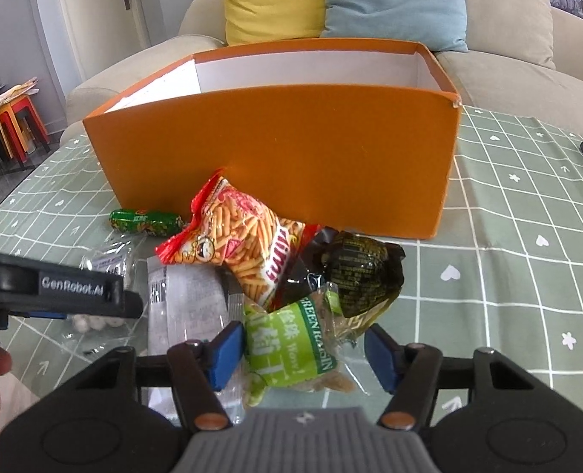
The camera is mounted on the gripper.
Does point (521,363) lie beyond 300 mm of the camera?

no

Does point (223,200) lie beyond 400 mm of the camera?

no

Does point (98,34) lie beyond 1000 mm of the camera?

yes

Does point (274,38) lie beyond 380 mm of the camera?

yes

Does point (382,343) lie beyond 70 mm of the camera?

yes

